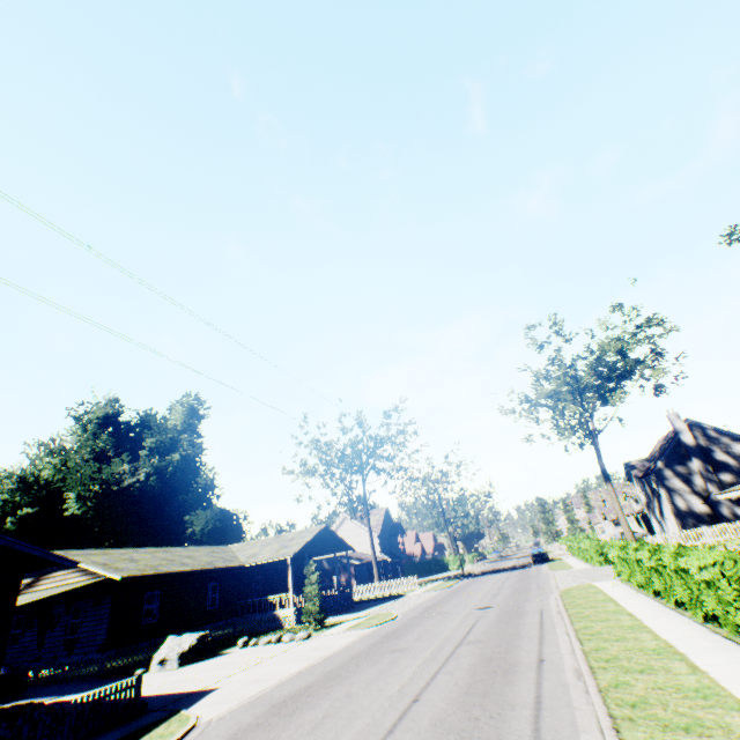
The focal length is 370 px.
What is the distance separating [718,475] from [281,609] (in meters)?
43.4

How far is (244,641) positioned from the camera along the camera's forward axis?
2055 cm

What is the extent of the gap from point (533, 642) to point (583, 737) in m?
6.46

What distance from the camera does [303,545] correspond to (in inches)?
1134

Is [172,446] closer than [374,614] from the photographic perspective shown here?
No

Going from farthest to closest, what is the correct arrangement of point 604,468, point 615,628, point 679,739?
point 604,468 > point 615,628 > point 679,739

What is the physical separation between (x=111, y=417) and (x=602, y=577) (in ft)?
173

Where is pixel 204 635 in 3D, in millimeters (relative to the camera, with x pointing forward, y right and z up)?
(19391, -8695, -13907)

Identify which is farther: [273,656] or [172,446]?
[172,446]

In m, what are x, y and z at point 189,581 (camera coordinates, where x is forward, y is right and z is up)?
(25.00, -12.23, -14.26)

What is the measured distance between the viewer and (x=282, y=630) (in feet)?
79.7

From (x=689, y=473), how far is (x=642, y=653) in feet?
132

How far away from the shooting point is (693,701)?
596 cm

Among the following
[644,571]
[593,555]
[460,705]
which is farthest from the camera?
[593,555]

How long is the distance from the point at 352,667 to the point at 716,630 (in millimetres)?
10144

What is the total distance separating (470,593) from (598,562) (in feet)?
36.5

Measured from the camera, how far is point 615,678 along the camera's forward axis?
738 cm

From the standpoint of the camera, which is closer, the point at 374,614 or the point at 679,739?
the point at 679,739

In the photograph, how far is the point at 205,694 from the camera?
471 inches

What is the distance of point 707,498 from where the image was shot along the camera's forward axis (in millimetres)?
36219

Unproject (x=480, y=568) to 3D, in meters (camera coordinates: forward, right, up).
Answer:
(54.12, 16.15, -29.01)

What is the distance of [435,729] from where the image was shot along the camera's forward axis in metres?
6.86

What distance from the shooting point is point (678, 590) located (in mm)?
10844
